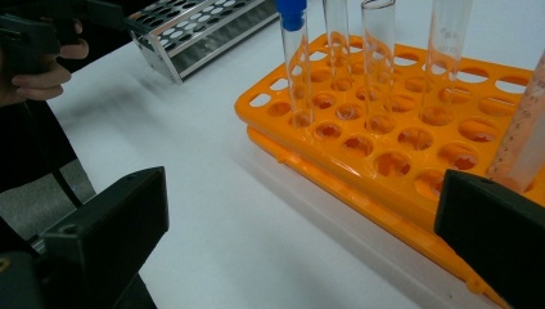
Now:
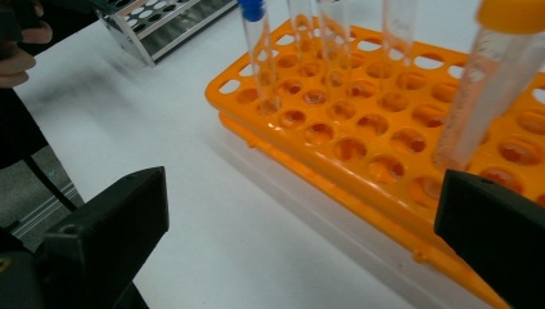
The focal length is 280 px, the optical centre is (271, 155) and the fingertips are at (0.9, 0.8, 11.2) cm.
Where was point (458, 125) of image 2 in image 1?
[517, 142]
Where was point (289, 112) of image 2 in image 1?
[322, 127]
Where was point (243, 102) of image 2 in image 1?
[274, 115]
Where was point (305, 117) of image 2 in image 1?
[340, 131]
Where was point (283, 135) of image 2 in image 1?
[315, 149]
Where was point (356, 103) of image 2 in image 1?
[396, 117]
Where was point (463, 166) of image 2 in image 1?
[524, 185]
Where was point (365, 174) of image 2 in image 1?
[409, 190]
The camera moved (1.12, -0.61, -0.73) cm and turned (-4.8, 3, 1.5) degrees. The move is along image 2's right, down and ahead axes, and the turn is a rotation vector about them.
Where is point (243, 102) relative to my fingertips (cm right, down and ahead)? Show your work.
Match in image 1: (274, 115)
Lens distortion: small
Corrected for the turn = (274, 115) rotated by (4.8, -3, -1.5) degrees = (258, 91)
Parallax in x = 258 - 243 = 15 px
Pixels from centre = 258 - 271 = -13 px
Depth = (focal length * move right - pixels from centre * move ahead) / parallax = (280 * 1.12 - (-13) * (-0.73)) / 15 = (313.6 - 9.49) / 15 = 304.11 / 15 = 20.3 cm
Right of the camera = (x - centre x) * depth / focal length = (243 - 271) * 20.3 / 280 = -2.0 cm
Down from the camera = (y - centre y) * depth / focal length = (102 - 155) * 20.3 / 280 = -3.8 cm
Offset = (right, down, depth) - fingertips = (-2.0, -3.8, 20.3) - (0.9, 0.8, 11.2) = (-2.9, -4.6, 9.1) cm
Would the fingertips close on that exact spot? no
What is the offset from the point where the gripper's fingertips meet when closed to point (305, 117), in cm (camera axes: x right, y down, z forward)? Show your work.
Match in image 1: (340, 131)
Lens distortion: small
Corrected for the turn = (340, 131) rotated by (4.8, -3, -1.5) degrees = (324, 106)
Parallax in x = 324 - 305 = 19 px
Pixels from centre = 324 - 271 = 53 px
Depth = (focal length * move right - pixels from centre * move ahead) / parallax = (280 * 1.12 - 53 * (-0.73)) / 19 = (313.6 - (-38.69)) / 19 = 352.29 / 19 = 18.5 cm
Right of the camera = (x - centre x) * depth / focal length = (305 - 271) * 18.5 / 280 = 2.2 cm
Down from the camera = (y - centre y) * depth / focal length = (117 - 155) * 18.5 / 280 = -2.5 cm
Offset = (right, down, depth) - fingertips = (2.2, -2.5, 18.5) - (0.9, 0.8, 11.2) = (1.3, -3.3, 7.3) cm
Would the fingertips close on that exact spot? no
